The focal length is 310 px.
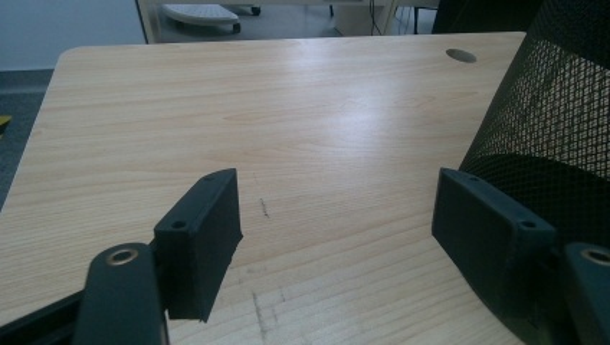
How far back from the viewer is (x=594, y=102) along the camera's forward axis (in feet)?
0.438

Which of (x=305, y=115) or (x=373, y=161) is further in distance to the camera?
(x=305, y=115)

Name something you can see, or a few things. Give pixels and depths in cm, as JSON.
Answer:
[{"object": "bin", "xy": [553, 122], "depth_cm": 15.0}]

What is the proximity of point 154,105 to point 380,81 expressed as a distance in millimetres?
270

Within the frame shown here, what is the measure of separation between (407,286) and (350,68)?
30.5cm

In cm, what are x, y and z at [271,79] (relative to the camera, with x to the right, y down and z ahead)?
(-4.2, -11.2, 37.5)

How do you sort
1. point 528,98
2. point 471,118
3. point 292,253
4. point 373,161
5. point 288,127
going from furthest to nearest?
point 471,118, point 288,127, point 373,161, point 292,253, point 528,98

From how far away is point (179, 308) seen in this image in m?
0.074

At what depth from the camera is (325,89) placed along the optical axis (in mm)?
373

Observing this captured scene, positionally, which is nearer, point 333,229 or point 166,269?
point 166,269

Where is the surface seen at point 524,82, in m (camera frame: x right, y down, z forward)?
(0.115, -0.047, 0.163)

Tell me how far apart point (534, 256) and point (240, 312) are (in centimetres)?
15.8

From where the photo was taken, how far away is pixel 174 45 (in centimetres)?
41.3

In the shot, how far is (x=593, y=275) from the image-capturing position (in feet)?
0.186

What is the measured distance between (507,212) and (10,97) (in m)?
1.687

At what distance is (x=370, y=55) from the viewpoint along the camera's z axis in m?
0.459

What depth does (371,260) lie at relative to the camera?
217mm

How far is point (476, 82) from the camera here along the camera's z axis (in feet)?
1.421
